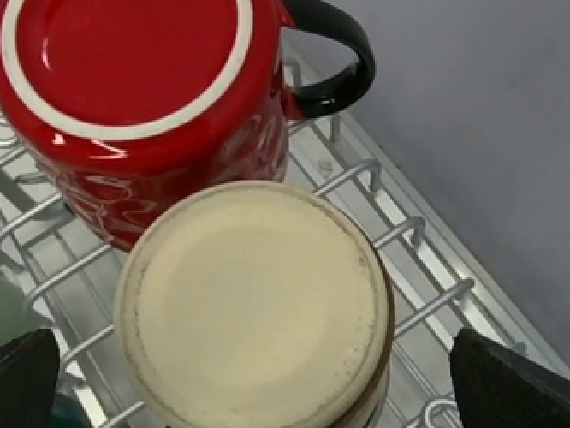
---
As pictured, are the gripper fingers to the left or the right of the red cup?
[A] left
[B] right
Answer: [B] right
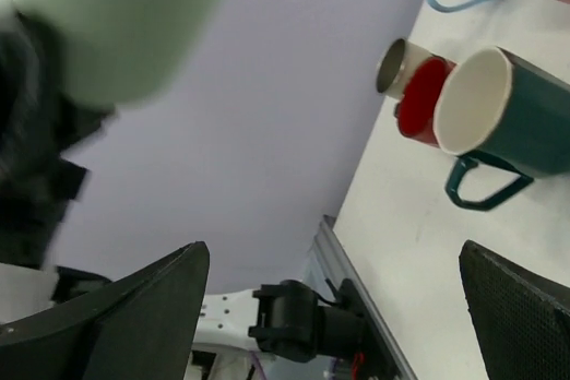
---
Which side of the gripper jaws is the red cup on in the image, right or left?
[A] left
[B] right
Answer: [B] right
